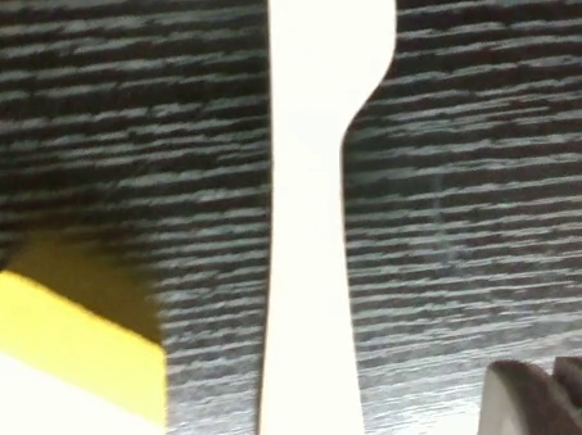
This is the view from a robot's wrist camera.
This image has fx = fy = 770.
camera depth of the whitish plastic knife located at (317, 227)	154 millimetres
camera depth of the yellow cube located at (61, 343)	126 millimetres
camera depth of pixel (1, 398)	113 millimetres
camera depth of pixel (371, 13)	146 millimetres
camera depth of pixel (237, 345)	156 millimetres
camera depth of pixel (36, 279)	145 millimetres
